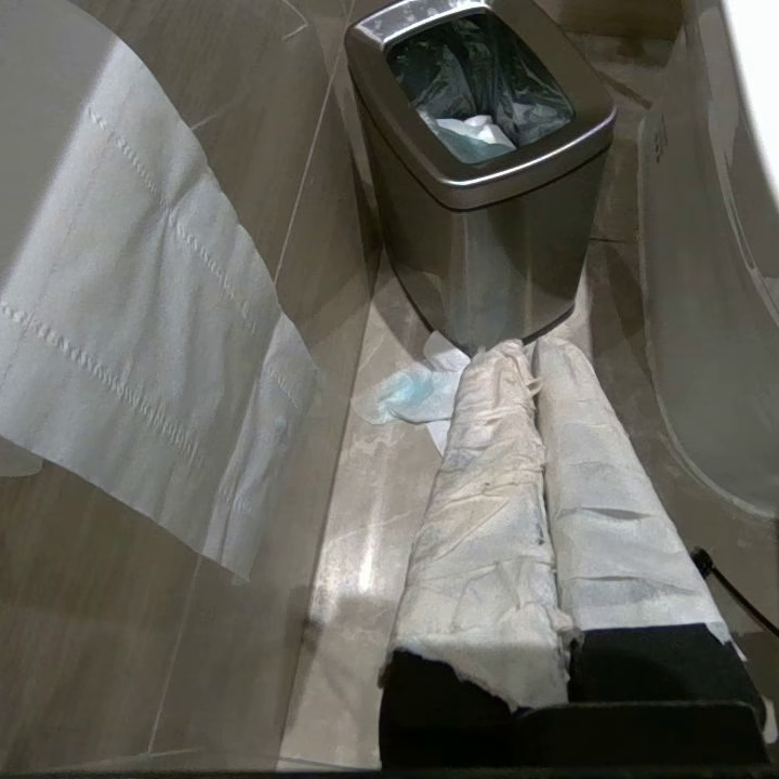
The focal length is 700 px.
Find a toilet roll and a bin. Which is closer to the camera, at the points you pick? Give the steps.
Toilet roll: at (20, 285), depth ≈ 14.7 cm
Bin: at (486, 201), depth ≈ 56.2 cm
Comparison: 14.7 < 56.2
Closer: toilet roll
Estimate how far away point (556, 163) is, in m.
0.56
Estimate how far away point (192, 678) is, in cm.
46.6
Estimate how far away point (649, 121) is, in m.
0.88
